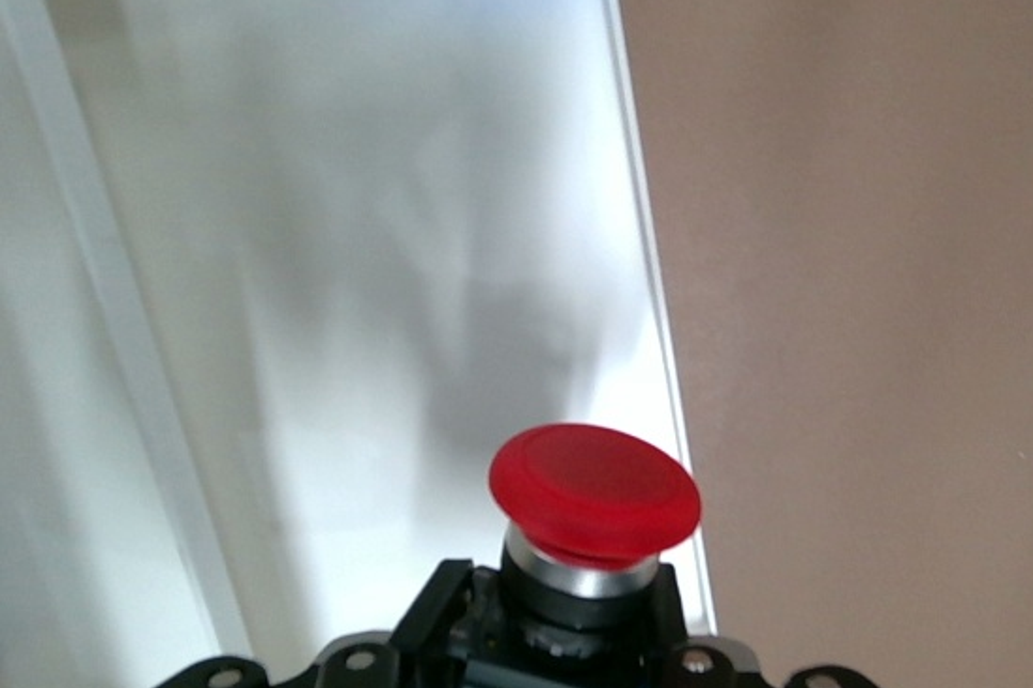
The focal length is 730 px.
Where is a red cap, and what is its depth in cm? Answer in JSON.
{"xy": [595, 497], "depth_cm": 12.7}
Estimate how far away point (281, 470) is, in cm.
22.3
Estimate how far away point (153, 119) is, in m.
0.20
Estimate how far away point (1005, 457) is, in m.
0.41
